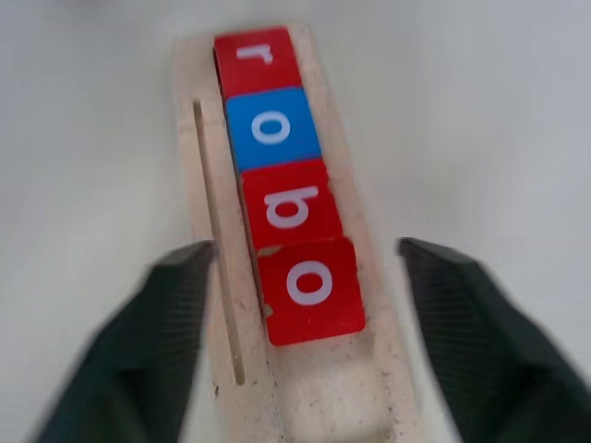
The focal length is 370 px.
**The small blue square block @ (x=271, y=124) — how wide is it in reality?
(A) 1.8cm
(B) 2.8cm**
B

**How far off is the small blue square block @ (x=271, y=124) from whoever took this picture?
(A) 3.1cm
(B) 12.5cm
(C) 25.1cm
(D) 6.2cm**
B

